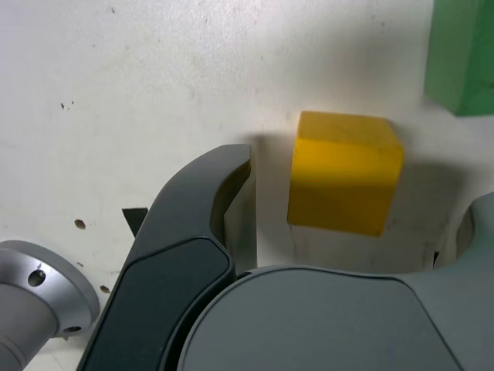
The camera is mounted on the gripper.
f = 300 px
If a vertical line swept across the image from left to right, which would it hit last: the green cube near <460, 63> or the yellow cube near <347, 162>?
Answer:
the green cube
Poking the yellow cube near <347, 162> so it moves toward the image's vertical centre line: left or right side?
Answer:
right
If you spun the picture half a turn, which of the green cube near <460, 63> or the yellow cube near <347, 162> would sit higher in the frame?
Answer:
the yellow cube
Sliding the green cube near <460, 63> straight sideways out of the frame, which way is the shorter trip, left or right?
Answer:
right
